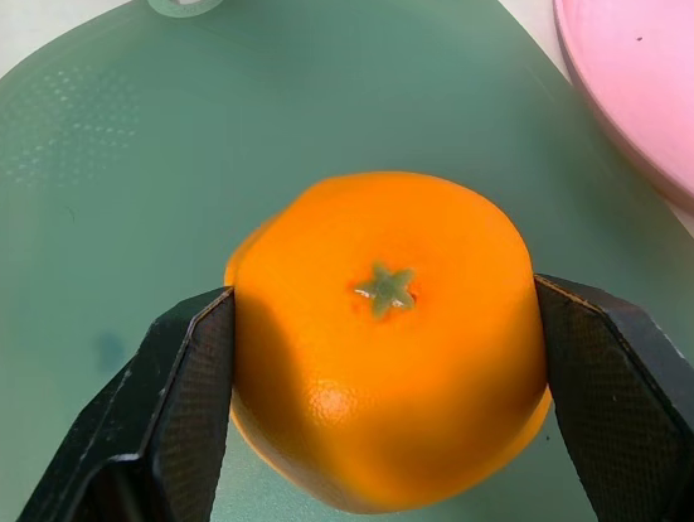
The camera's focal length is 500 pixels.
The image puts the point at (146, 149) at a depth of 17 cm.
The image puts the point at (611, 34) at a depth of 18 cm.
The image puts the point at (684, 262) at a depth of 16 cm.
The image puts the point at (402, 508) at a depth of 9 cm.
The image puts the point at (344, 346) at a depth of 8 cm.
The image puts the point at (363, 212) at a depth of 9 cm.
